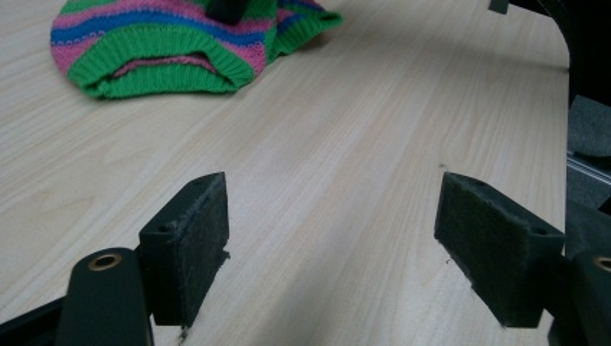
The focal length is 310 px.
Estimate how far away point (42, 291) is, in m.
0.134
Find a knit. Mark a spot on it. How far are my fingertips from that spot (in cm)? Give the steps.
Where the fingertips would meet: at (332, 193), depth ~ 11.4 cm
Knit: at (136, 46), depth ~ 20.8 cm
Forward = object depth - fingertip depth = 20.8 - 11.4 = 9.4 cm
Right of the fingertips ~ -12.3 cm
Down from the fingertips ~ -9.2 cm
Straight-line distance = sqrt(forward**2 + right**2 + down**2) = sqrt(9.4**2 + (-12.3)**2 + (-9.2)**2) = 18.0 cm
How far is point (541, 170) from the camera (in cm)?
21.5
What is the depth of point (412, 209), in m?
0.183
